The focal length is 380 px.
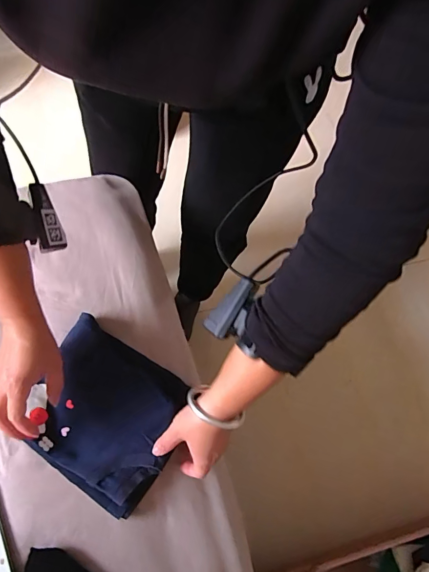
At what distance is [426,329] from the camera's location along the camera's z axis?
131.7 cm

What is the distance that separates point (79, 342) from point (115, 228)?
0.682 feet

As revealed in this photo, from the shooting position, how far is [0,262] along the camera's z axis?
37.0cm

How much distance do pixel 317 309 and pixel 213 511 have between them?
1.021 feet

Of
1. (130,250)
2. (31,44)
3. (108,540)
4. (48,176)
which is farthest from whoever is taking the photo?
(48,176)

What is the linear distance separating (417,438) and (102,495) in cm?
108.5

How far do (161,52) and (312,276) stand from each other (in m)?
0.202

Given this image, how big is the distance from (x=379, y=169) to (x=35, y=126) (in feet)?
1.997

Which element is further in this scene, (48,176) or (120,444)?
(48,176)

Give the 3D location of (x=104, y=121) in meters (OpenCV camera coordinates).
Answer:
(-0.175, -0.250, 0.626)

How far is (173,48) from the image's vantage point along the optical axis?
25.6cm

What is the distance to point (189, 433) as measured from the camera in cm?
40.9

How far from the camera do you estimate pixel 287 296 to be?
361 mm

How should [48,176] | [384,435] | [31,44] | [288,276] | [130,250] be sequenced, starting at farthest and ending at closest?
[384,435] → [48,176] → [130,250] → [288,276] → [31,44]

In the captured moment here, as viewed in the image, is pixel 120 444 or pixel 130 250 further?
pixel 130 250

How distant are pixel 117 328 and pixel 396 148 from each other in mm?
394

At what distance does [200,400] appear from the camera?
408 millimetres

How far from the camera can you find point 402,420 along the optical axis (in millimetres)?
1211

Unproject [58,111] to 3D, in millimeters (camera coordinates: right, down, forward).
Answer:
(-285, -307, 714)

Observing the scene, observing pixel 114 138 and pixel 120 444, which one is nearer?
pixel 120 444

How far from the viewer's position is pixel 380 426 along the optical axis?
1.211m

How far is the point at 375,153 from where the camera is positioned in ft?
0.980

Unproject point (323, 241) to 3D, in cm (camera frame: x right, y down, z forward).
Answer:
(8.9, -3.4, 34.7)
